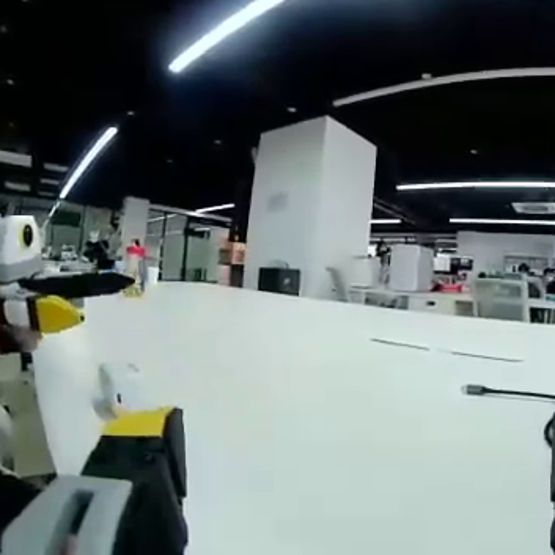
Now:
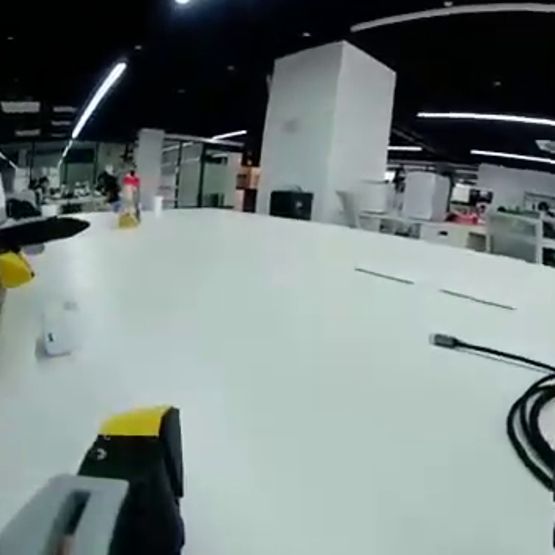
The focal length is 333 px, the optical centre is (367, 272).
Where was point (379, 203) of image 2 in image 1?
[366, 277]
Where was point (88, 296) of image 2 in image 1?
[128, 360]
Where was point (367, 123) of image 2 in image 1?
[350, 197]
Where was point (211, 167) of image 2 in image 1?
[194, 241]
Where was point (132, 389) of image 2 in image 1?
[223, 444]
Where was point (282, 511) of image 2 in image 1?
[410, 516]
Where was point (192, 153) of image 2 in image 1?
[176, 225]
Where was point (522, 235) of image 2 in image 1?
[508, 297]
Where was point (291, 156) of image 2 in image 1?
[277, 231]
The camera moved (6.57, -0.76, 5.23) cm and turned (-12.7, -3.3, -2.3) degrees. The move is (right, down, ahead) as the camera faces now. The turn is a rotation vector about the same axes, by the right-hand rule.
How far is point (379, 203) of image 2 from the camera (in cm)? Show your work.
Match in image 1: (366, 277)
Lens distortion: small
Without the rotation = (366, 277) rotated by (12.7, 3.3, 2.3) degrees = (387, 202)
Parallax in x = 387 − 379 = 8 px, too small to triangulate
Estimated depth ≈ 291.7 cm
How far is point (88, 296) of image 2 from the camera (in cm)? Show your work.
Match in image 1: (128, 360)
Lens distortion: too large to triangulate
Estimated depth ≈ 30.7 cm
